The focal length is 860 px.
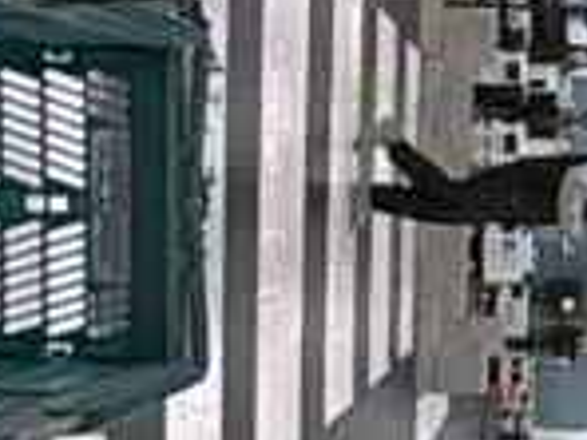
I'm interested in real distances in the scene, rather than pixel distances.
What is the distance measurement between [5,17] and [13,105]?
103 mm

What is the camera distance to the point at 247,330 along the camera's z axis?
3.197 metres

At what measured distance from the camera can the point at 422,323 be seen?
6.739 metres

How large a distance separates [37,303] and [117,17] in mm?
183

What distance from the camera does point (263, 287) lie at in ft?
11.041

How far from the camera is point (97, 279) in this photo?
532 mm

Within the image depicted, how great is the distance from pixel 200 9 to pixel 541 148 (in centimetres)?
778.5

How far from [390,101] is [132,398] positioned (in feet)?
16.967

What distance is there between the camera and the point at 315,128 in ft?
12.957

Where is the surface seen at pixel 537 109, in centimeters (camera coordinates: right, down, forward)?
(275.3, -127.1, 948.7)

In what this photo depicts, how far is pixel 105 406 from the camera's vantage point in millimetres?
430

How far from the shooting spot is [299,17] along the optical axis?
12.015 feet

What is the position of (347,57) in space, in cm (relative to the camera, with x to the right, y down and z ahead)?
(28.5, -81.5, 441.1)

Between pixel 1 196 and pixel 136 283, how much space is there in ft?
0.313

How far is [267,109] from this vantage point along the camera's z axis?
3349mm

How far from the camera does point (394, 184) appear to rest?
5274 millimetres

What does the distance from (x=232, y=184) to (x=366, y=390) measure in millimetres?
2434

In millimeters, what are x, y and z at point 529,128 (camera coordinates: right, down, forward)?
(2719, -1066, 9695)
